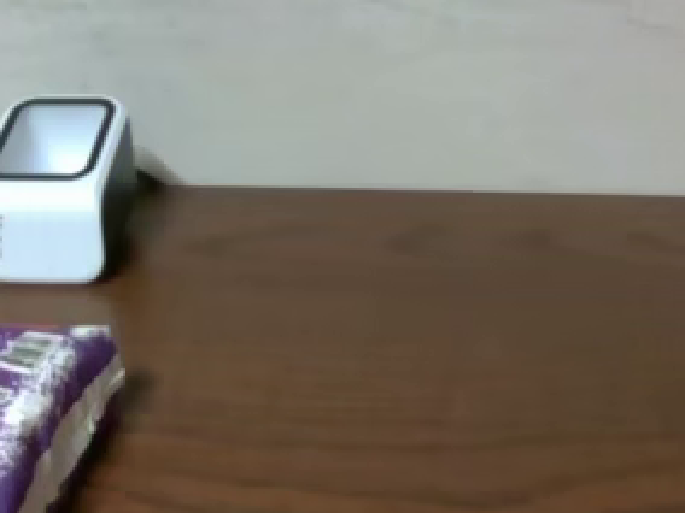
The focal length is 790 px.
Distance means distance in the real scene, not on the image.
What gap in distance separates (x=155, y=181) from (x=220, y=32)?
131mm

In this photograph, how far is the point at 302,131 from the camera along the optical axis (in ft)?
1.946

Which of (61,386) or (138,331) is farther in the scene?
(138,331)

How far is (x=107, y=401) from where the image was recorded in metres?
0.346

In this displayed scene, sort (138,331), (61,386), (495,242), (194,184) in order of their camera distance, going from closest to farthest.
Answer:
(61,386)
(138,331)
(495,242)
(194,184)

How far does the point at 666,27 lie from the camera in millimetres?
542

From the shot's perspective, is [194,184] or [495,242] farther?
[194,184]

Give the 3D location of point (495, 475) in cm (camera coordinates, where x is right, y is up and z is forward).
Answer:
(6.6, -9.5, 33.6)

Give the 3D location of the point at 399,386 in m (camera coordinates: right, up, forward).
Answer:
(0.028, -0.066, 0.392)

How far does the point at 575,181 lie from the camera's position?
59.7 centimetres

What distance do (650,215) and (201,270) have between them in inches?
12.64

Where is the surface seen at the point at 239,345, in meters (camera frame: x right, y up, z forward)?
(-0.056, -0.049, 0.425)

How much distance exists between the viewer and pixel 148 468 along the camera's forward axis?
339mm

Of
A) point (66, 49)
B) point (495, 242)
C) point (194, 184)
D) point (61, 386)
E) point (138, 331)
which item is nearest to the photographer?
point (61, 386)

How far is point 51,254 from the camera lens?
47.0 centimetres

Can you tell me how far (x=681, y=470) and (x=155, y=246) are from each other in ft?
1.142

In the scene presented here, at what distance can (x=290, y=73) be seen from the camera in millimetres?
574

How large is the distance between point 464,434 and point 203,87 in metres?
0.344

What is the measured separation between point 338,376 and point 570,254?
20.2 cm

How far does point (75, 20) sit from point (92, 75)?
4.0 centimetres

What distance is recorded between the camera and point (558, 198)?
59.9 centimetres

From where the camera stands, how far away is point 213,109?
1.938ft
